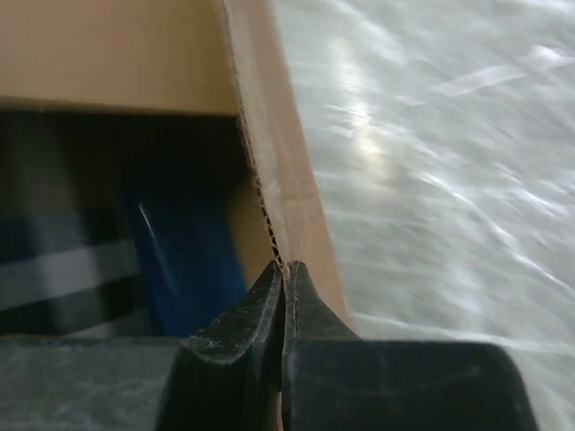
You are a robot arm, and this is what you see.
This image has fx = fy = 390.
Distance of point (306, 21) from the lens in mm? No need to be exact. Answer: 324 mm.
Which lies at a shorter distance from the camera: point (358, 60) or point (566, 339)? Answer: Point (566, 339).
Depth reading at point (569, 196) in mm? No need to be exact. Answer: 274 mm.
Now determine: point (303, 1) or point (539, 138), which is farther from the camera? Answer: Point (303, 1).
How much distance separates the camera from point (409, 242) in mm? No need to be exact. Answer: 291 mm.
